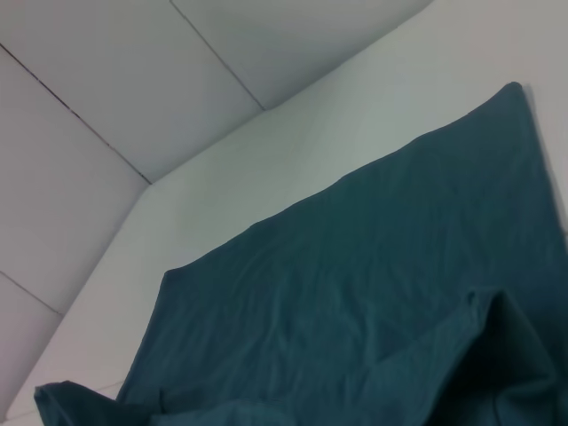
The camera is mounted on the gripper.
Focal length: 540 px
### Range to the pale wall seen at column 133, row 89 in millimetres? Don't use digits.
One thousand one hundred four millimetres

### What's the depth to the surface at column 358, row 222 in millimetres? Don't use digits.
Five hundred fifty-seven millimetres

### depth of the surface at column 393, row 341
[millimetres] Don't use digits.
Four hundred nine millimetres

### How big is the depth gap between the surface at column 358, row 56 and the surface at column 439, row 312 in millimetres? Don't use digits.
Five hundred twelve millimetres

